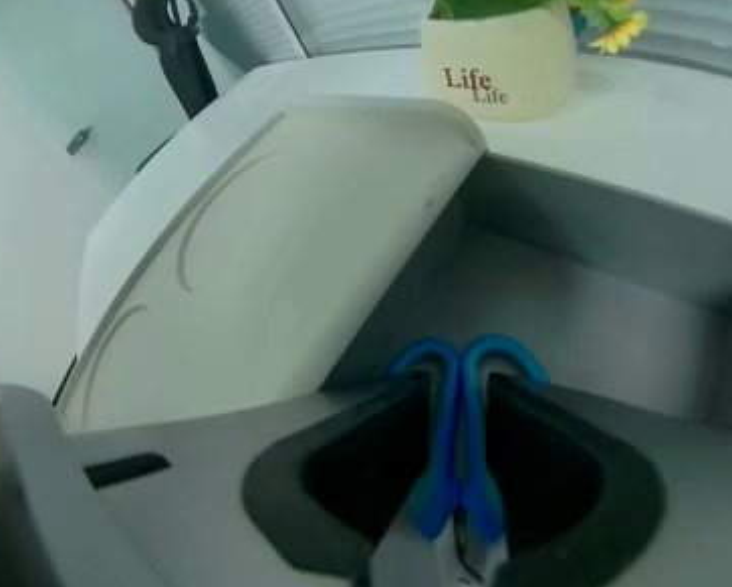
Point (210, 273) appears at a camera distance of 0.13m.
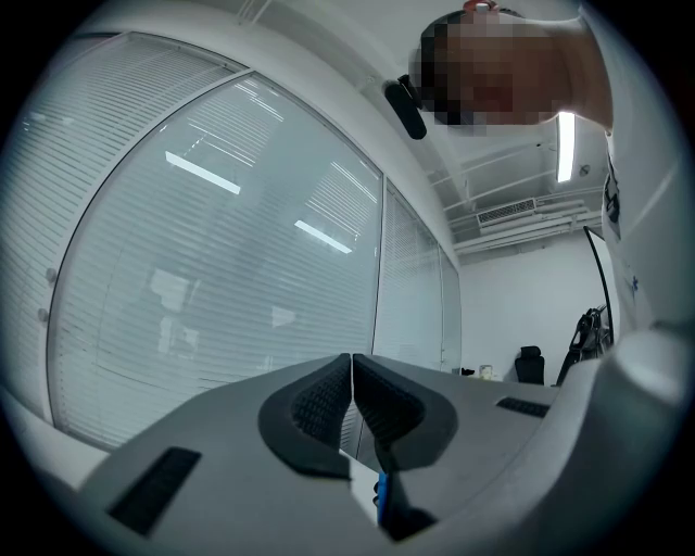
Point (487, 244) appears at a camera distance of 1.96m.
